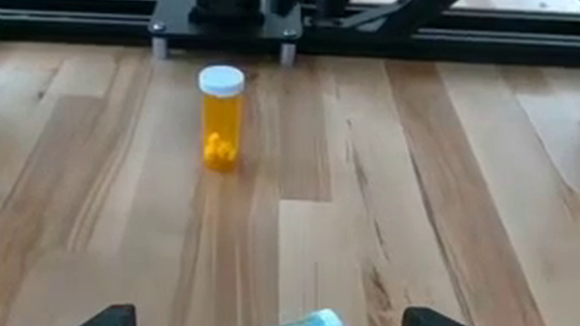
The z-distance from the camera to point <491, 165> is 17 in.
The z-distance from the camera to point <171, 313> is 12 in.
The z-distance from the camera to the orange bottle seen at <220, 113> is 15 in.
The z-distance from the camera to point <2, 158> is 16 in.
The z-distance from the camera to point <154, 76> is 20 in.
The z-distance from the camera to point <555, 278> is 14 in.
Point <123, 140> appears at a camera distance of 17 in.
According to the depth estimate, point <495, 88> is 21 in from the camera.
